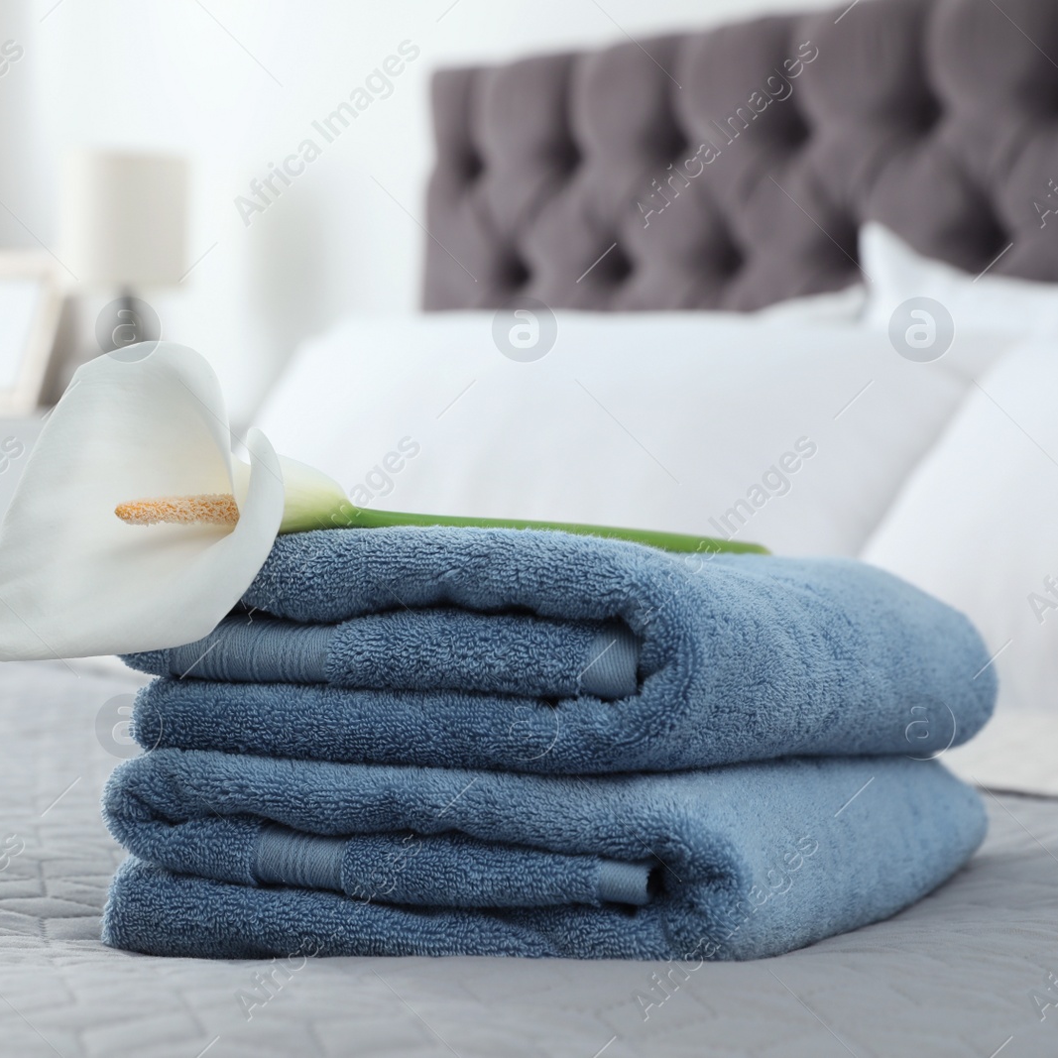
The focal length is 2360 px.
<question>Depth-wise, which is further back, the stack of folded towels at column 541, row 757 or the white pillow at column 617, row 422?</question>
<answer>the white pillow</answer>
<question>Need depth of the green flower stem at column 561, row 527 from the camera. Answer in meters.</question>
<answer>about 1.115 m</answer>
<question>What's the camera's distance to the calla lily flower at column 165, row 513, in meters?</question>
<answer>about 1.037 m</answer>
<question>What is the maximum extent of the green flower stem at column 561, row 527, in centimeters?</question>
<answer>about 21.2 cm</answer>
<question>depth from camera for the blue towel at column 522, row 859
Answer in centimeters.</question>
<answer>about 99.8 cm</answer>
